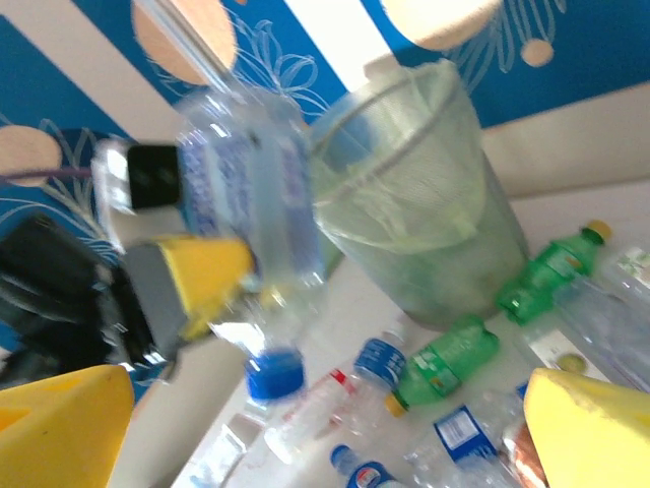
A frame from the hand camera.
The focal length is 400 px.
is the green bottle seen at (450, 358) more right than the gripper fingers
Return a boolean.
true
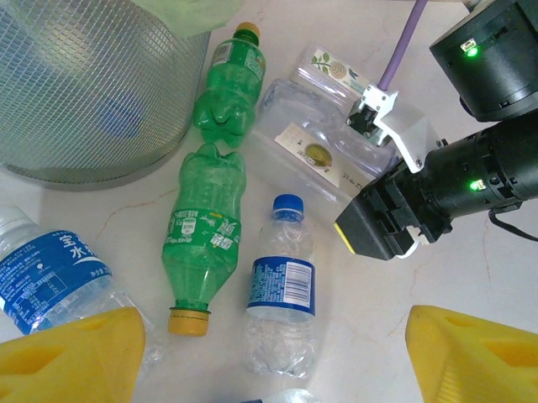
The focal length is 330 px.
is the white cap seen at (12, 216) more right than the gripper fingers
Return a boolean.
false
